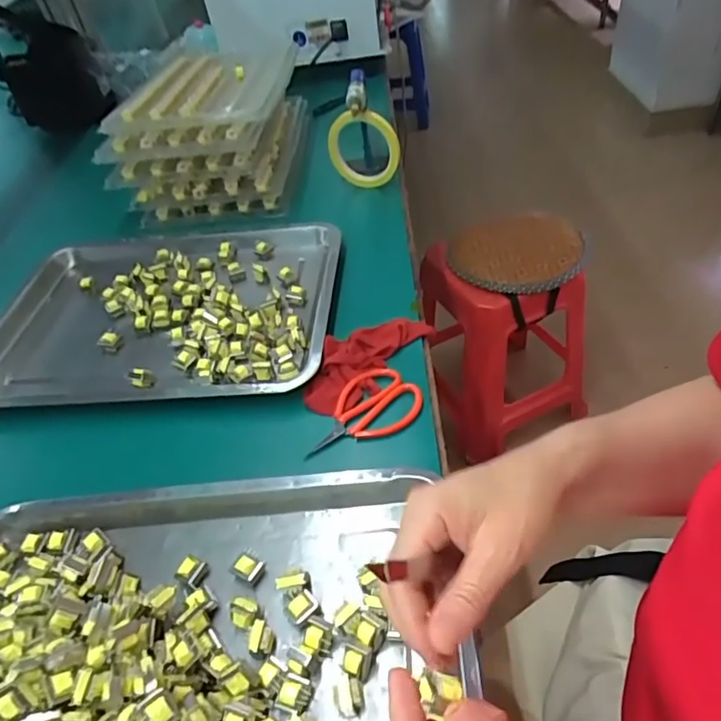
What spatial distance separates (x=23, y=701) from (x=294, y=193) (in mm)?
640

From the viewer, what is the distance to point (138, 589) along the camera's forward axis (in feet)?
1.281

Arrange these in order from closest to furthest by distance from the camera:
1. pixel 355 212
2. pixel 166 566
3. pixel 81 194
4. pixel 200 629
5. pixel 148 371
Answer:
1. pixel 200 629
2. pixel 166 566
3. pixel 148 371
4. pixel 355 212
5. pixel 81 194

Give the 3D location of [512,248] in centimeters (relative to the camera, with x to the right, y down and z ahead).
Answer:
(30.2, -21.8, 107.8)

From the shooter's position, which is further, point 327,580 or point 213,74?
point 213,74

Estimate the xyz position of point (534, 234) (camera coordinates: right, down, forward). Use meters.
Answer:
(0.359, -0.254, 1.119)

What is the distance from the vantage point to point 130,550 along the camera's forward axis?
0.416 meters

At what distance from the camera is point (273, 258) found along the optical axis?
69.6cm

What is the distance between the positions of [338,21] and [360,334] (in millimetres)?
762

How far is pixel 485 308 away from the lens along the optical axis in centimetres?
103.1

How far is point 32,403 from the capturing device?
0.538 metres

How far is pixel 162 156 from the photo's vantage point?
2.348ft

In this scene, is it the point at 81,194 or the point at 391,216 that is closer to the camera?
the point at 391,216

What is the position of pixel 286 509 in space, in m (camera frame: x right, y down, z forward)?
(-0.057, 0.118, 0.419)

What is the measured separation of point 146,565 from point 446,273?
834mm

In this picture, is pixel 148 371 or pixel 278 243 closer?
pixel 148 371

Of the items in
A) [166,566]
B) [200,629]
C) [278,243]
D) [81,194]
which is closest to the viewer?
[200,629]

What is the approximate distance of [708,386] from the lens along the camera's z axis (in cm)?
36.4

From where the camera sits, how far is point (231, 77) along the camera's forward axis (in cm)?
84.8

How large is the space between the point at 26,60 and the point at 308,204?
25.15 inches

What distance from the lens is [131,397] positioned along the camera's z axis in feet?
1.714

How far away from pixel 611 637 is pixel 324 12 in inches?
43.90

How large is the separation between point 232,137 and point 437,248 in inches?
20.66
